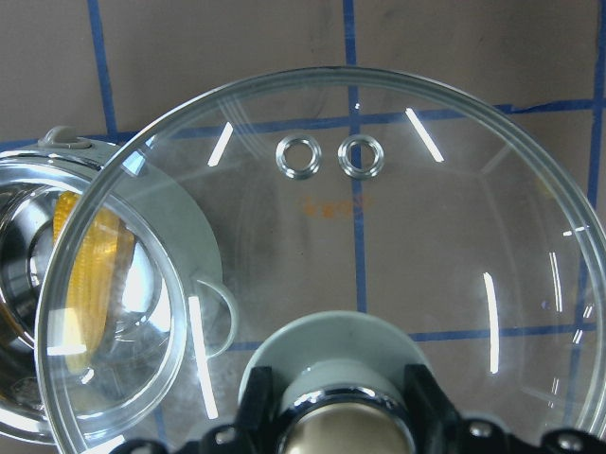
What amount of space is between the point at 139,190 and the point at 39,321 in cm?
7.8

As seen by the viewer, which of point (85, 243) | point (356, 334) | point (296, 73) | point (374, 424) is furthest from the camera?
point (85, 243)

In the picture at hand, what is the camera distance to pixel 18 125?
437mm

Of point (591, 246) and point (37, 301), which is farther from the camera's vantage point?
point (37, 301)

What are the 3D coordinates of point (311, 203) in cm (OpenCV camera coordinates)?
(0.2, -1.9, 41.6)

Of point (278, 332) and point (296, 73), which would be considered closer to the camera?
point (278, 332)

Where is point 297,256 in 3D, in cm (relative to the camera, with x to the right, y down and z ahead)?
(-1.1, 3.2, 42.7)

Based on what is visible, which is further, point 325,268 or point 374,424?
point 325,268

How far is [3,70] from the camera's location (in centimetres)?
42.5

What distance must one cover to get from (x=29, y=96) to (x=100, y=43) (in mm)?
91

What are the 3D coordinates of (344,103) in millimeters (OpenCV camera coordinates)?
(32, -108, 390)

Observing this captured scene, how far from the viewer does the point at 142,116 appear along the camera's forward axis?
17.04 inches

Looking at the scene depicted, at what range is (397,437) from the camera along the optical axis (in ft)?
0.395

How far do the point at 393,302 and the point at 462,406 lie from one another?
0.118 meters

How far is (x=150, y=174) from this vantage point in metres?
0.225

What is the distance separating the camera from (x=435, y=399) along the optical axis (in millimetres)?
122

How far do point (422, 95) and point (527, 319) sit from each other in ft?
0.995

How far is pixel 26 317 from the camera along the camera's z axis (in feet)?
1.409

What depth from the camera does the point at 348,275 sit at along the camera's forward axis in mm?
453

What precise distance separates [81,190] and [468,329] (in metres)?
0.366

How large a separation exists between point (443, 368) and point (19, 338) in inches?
16.58

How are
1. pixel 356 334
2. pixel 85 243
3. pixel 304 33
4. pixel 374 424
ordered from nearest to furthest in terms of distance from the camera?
pixel 374 424
pixel 356 334
pixel 85 243
pixel 304 33

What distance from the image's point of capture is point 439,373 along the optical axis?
1.448 feet
